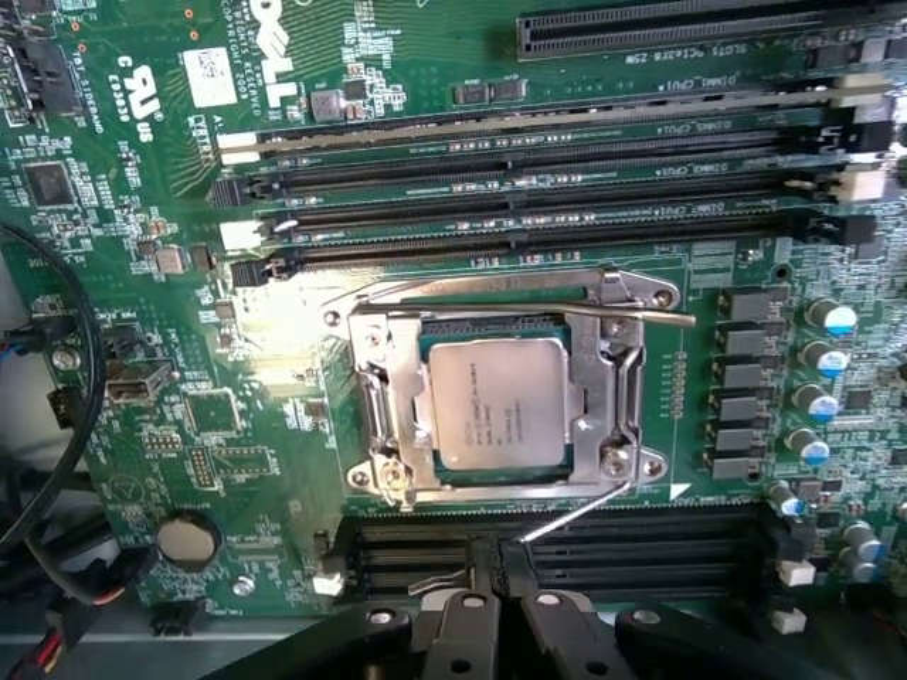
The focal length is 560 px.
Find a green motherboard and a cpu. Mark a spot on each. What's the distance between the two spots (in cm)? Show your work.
Green motherboard: at (183, 282), depth ~ 16.5 cm
Cpu: at (495, 407), depth ~ 16.5 cm
Gap in the image plane ~ 10.0 cm
Depth gap = 16.5 - 16.5 = 0.0 cm
Straight-line distance = sqrt(gap in the image plane**2 + depth gap**2) = sqrt(10.0**2 + 0.0**2) = 10.0 cm
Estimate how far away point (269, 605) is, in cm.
21.4
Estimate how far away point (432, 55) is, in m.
0.138
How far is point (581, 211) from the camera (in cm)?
14.8
